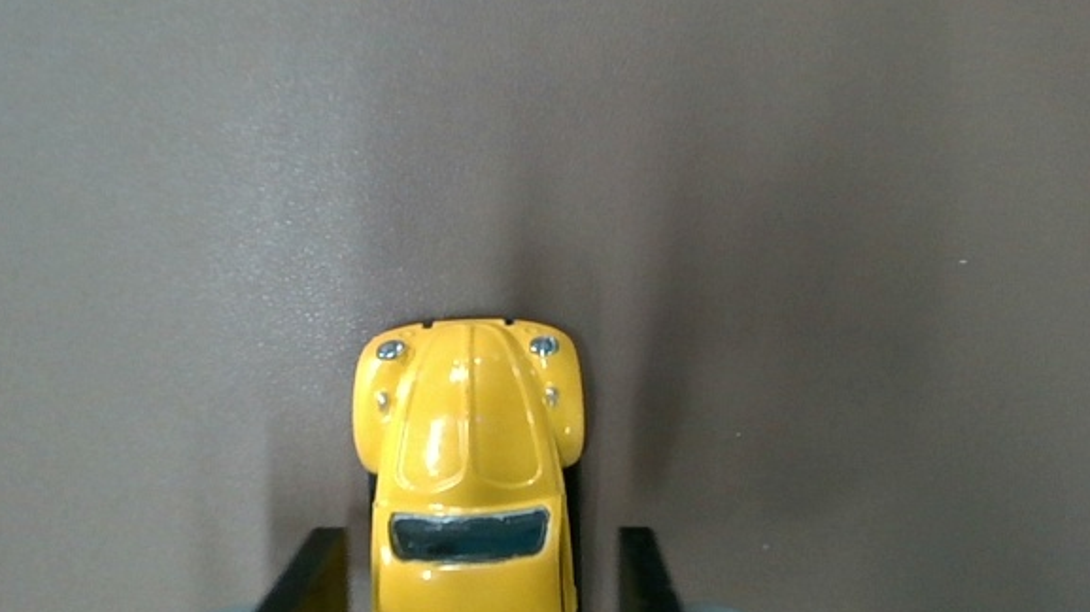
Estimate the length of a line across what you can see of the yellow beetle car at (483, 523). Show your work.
True span ≈ 3.8 cm
Endpoints: (373, 525), (570, 523)
Apparent span = √((570 - 373)² + (525 - 523)²) = 197 px
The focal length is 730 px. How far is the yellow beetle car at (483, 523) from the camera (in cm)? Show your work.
Distance from the camera = focal length · true span / apparent span = 730 · 3.8 / 197 = 14.1 cm
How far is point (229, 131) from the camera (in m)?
0.161
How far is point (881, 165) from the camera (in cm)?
16.6
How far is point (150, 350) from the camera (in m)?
0.162
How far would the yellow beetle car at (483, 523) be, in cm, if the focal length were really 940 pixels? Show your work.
Distance from the camera = focal length · true span / apparent span = 940 · 3.8 / 197 = 18.1 cm
